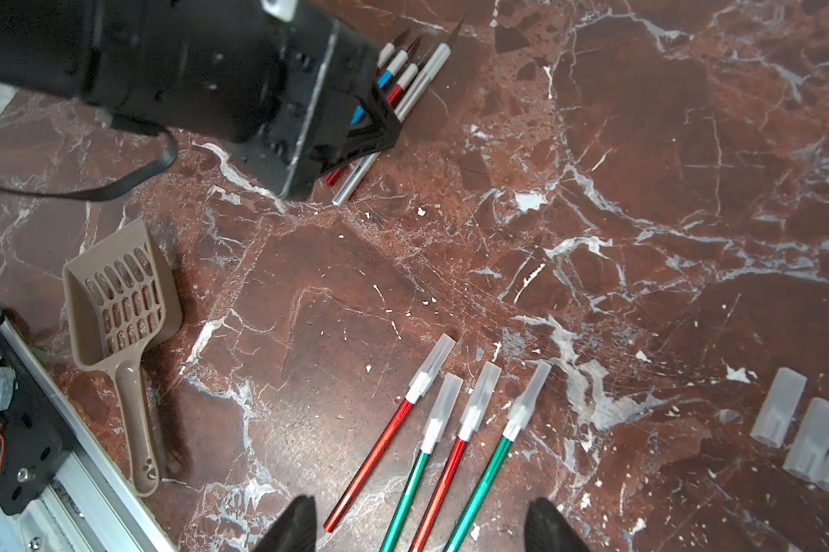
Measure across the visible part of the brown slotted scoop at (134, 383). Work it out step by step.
Actual size ~ 19.9 cm
Edge pixels: (112, 234), (151, 494)
Size in the image = sqrt((151 - 112)**2 + (494 - 234)**2) = 263 px
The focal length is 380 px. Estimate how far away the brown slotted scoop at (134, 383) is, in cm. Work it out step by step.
Distance from the camera = focal length * actual size / size in the image = 380 * 19.9 / 263 = 28.8 cm
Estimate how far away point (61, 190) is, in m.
0.373
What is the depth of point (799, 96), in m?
0.240
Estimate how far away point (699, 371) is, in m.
0.221
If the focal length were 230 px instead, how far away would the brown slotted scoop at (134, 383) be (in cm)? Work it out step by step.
Distance from the camera = focal length * actual size / size in the image = 230 * 19.9 / 263 = 17.4 cm
